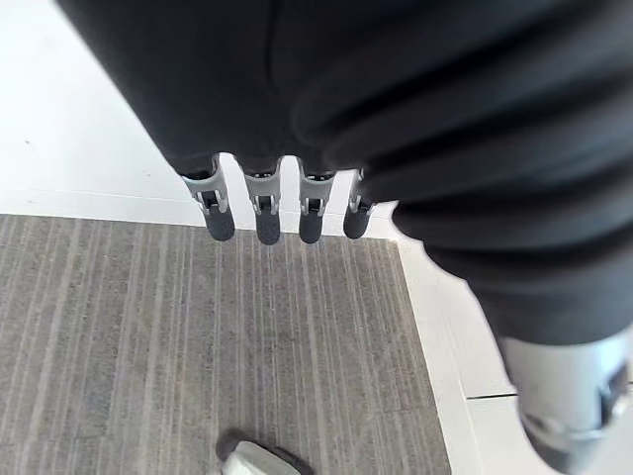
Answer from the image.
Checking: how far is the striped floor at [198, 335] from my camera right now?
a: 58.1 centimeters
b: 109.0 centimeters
a
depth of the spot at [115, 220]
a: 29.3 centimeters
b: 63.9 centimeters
b
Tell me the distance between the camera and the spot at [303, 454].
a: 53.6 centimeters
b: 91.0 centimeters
a
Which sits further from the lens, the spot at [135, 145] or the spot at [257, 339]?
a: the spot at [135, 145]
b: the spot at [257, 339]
b
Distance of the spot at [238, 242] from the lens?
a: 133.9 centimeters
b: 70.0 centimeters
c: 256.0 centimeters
b
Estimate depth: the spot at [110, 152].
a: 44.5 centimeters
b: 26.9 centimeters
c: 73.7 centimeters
a
